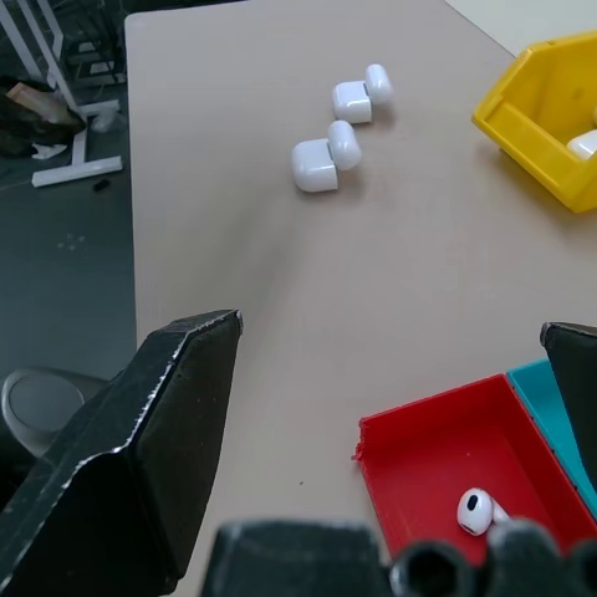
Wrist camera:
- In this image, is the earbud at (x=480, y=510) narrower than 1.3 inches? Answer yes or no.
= Yes.
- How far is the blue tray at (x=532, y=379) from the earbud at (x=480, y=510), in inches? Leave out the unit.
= 2.6
